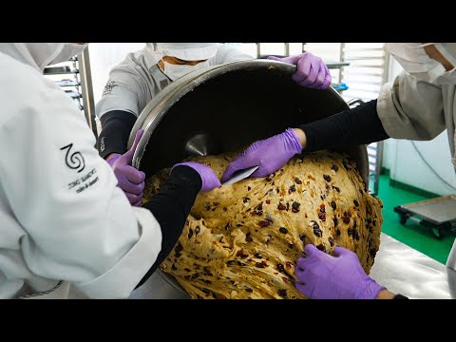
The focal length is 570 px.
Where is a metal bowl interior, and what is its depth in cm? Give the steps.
Location: (231, 112)
Edge pixels: (134, 127), (341, 99)
Apparent size = sqrt((341 - 134)^2 + (127 - 99)^2) = 209 px
Real size ≈ 50.2 cm
Depth = focal length * real size / apparent size = 570 * 50.2 / 209 = 136.9 cm
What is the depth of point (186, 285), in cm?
128.9
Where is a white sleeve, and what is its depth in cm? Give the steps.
Location: (411, 108)
Edge pixels: (380, 90), (445, 127)
Apparent size = sqrt((445 - 380)^2 + (127 - 90)^2) = 75 px
Real size ≈ 17.5 cm
Depth = focal length * real size / apparent size = 570 * 17.5 / 75 = 133.0 cm
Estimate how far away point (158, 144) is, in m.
1.316
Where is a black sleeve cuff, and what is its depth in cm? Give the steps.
Location: (173, 209)
Edge pixels: (142, 284), (187, 166)
Apparent size = sqrt((187 - 142)^2 + (284 - 166)^2) = 126 px
Real size ≈ 23.8 cm
Depth = focal length * real size / apparent size = 570 * 23.8 / 126 = 107.7 cm
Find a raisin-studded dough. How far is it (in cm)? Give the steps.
Location: (272, 227)
Edge pixels: (163, 261), (380, 200)
Apparent size = sqrt((380 - 163)^2 + (261 - 200)^2) = 225 px
Real size ≈ 49.3 cm
Depth = focal length * real size / apparent size = 570 * 49.3 / 225 = 124.9 cm
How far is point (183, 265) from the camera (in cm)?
124.3
